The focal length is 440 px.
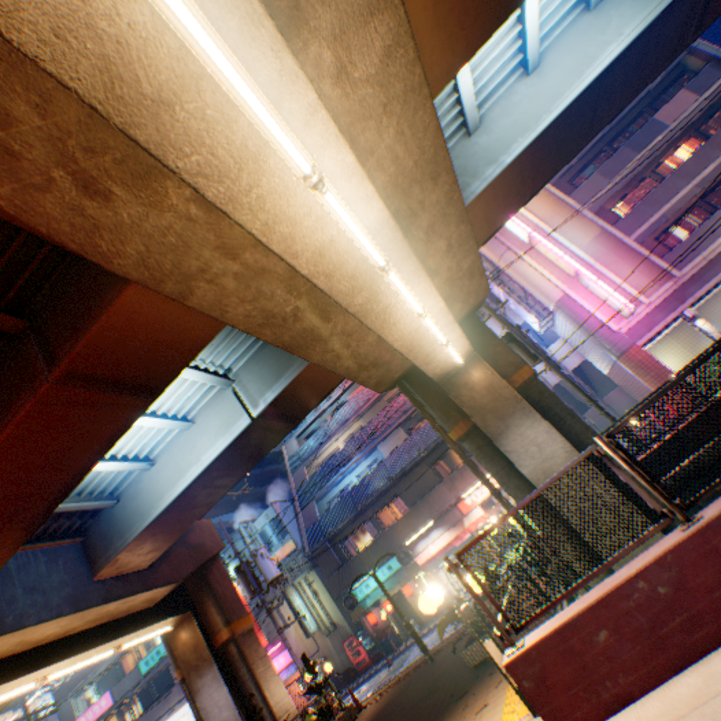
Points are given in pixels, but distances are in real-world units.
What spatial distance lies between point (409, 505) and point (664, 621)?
2346 cm

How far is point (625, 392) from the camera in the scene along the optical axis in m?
28.6

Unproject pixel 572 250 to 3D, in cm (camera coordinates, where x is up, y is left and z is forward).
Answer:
(630, -1217, 2653)

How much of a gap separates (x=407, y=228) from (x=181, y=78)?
5136 millimetres

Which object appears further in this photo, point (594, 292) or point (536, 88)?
point (594, 292)

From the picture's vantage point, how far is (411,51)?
5564 millimetres

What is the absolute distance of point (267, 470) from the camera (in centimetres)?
5834

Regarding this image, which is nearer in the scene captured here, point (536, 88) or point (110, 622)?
point (536, 88)

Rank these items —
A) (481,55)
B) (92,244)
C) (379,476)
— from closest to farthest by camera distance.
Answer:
(92,244)
(481,55)
(379,476)

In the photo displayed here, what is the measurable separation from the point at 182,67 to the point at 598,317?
85.5ft

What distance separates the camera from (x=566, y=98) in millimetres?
10223

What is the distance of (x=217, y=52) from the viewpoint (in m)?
3.49

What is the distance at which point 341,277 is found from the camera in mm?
6861

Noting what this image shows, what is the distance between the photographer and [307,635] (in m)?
27.8

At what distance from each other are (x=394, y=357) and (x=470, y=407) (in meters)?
3.39

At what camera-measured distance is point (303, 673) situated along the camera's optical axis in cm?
1789

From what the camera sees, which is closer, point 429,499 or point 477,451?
point 477,451

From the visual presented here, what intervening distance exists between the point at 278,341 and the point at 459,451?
27.7 ft

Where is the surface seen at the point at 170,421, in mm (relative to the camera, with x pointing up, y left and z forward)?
(-1649, 5078, 11331)

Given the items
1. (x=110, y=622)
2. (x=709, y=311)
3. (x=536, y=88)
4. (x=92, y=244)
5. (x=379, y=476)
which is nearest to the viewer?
(x=92, y=244)

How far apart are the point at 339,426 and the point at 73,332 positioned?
1088 inches

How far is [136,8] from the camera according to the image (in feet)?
10.1

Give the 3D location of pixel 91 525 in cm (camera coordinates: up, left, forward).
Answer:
(-511, 831, 1280)
